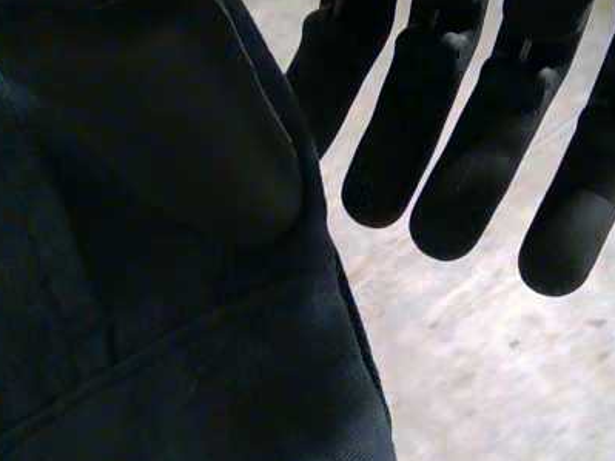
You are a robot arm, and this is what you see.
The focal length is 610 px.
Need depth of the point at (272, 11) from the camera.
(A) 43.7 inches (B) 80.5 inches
A
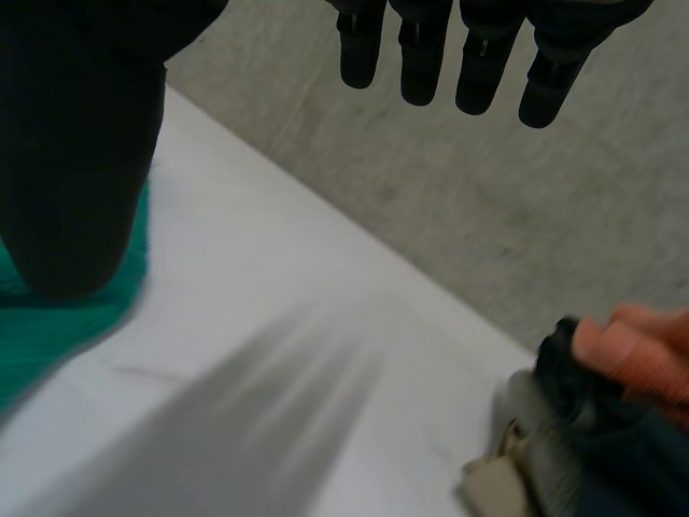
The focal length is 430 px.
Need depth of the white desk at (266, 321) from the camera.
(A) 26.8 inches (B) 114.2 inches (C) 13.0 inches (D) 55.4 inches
C
